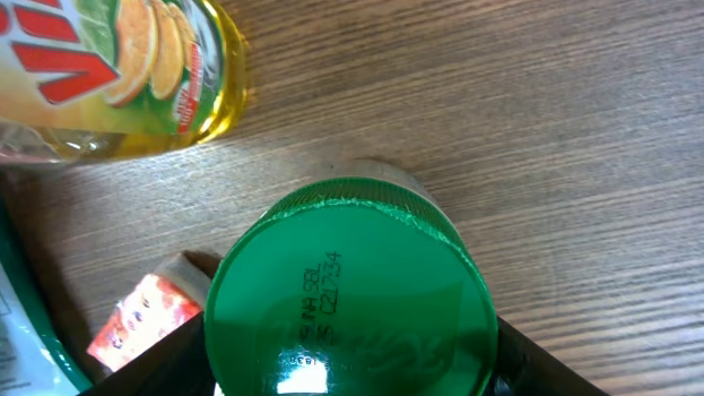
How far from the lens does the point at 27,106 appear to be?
6.7cm

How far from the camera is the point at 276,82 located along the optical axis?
0.153 metres

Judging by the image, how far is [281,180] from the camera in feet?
0.530

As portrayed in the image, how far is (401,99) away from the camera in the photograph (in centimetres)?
15.1

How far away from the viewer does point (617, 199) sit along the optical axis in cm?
15.1

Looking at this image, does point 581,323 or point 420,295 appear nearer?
point 420,295

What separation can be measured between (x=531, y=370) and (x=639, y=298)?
0.428ft

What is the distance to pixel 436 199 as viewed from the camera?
157 millimetres

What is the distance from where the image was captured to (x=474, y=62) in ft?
0.478

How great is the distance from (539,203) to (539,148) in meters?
0.023

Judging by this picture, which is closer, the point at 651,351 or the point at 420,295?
the point at 420,295

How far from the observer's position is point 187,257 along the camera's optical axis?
0.565 ft

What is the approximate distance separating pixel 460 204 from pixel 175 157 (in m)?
0.127

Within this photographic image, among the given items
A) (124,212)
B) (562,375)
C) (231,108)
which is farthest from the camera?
(124,212)

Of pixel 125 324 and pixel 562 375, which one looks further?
pixel 125 324

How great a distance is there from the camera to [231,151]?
0.161 m

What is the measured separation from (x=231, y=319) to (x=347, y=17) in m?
0.123

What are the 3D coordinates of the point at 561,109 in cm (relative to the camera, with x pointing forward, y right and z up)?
(14.6, 8.4, 3.6)

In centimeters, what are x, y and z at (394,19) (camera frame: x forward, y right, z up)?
(14.5, 1.7, 7.1)

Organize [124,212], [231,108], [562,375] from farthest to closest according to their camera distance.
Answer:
[124,212], [231,108], [562,375]

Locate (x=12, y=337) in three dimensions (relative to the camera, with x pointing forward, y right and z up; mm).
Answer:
(171, -161, -66)

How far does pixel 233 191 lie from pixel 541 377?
0.449 feet
